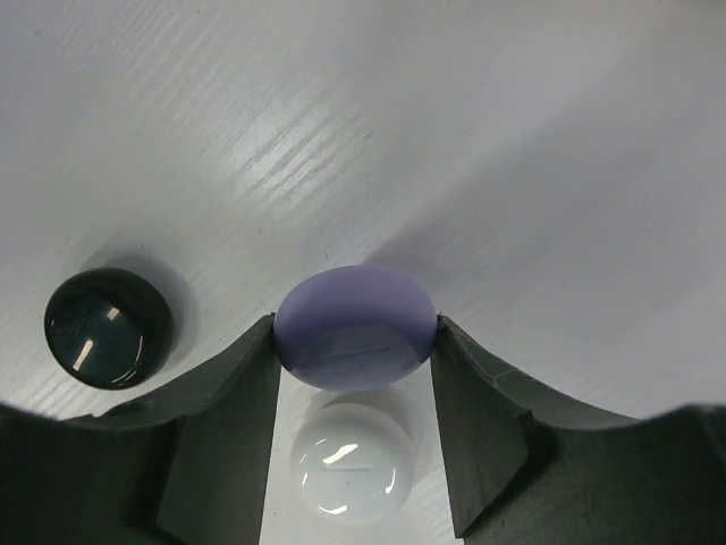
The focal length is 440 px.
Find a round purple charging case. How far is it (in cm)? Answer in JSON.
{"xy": [354, 324], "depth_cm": 12.3}
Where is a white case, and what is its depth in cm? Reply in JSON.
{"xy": [353, 460], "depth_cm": 16.5}
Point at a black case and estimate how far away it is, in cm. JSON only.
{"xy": [108, 329], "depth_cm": 16.4}
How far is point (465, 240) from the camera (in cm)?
16.0
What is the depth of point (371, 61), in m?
0.15
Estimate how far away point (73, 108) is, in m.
0.17
